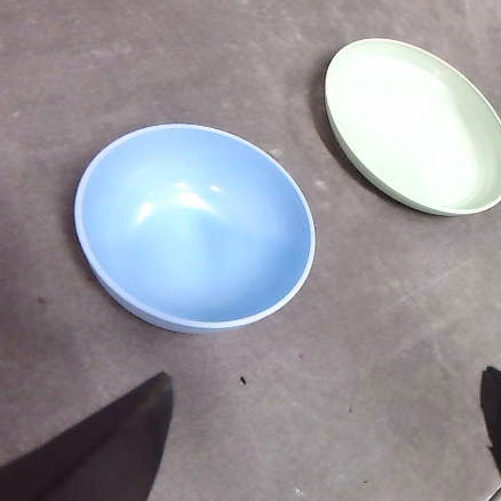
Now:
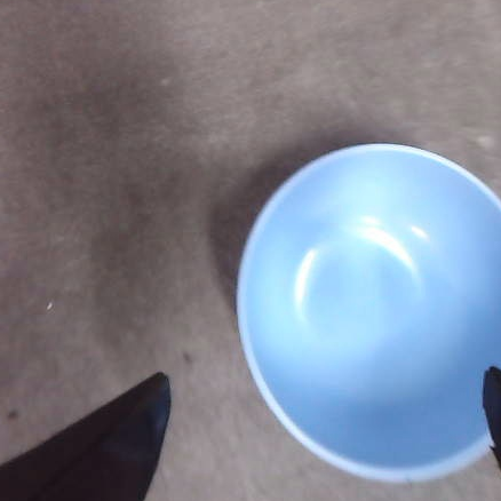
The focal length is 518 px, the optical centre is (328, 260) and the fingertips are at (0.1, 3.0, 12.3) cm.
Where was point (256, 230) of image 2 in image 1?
[83, 180]
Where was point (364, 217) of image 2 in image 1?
[176, 184]
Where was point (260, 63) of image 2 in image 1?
[93, 102]
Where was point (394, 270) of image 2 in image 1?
[204, 222]
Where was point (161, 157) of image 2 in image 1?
[15, 162]
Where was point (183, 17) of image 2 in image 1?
[29, 74]
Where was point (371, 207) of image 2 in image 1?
[178, 172]
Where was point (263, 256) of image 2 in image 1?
[94, 204]
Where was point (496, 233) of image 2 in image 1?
[277, 185]
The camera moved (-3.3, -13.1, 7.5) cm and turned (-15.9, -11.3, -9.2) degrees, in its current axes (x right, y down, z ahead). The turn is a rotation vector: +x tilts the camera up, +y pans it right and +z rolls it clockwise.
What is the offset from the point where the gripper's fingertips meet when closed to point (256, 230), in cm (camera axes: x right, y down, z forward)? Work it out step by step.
In image 1: (83, 180)
Lens distortion: small
With the camera's turn undone = (83, 180) rotated by (15.9, 11.3, 9.2) degrees = (210, 1)
Disparity in y = 1 - 230 = -229 px
Pixels from centre = 1 - 260 = -259 px
Depth = (focal length * move down - pixels from centre * move ahead) / disparity = (518 * (-13.1) - (-259) * 7.5) / (-229) = (-6785.8 - (-1942.5)) / (-229) = -4843.3 / (-229) = 21.1 cm
Right of the camera = (x - centre x) * depth / focal length = (256 - 328) * 21.1 / 518 = -2.9 cm
Down from the camera = (y - centre y) * depth / focal length = (230 - 260) * 21.1 / 518 = -1.2 cm
Offset = (right, down, depth) - fingertips = (-2.9, -1.2, 21.1) - (0.1, 3.0, 12.3) = (-3.0, -4.2, 8.8) cm
Is that point where the fingertips would close? no
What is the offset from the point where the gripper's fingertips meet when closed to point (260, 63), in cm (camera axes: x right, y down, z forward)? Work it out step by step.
In image 1: (93, 102)
Lens distortion: small
With the camera's turn undone = (93, 102) rotated by (15.9, 11.3, 9.2) degrees = (225, -89)
Disparity in y = -89 - 63 = -152 px
Pixels from centre = -89 - 260 = -349 px
Depth = (focal length * move down - pixels from centre * move ahead) / disparity = (518 * (-13.1) - (-349) * 7.5) / (-152) = (-6785.8 - (-2617.5)) / (-152) = -4168.3 / (-152) = 27.4 cm
Right of the camera = (x - centre x) * depth / focal length = (260 - 328) * 27.4 / 518 = -3.6 cm
Down from the camera = (y - centre y) * depth / focal length = (63 - 260) * 27.4 / 518 = -10.4 cm
Offset = (right, down, depth) - fingertips = (-3.6, -10.4, 27.4) - (0.1, 3.0, 12.3) = (-3.7, -13.4, 15.1) cm
Is that point where the fingertips would close? no
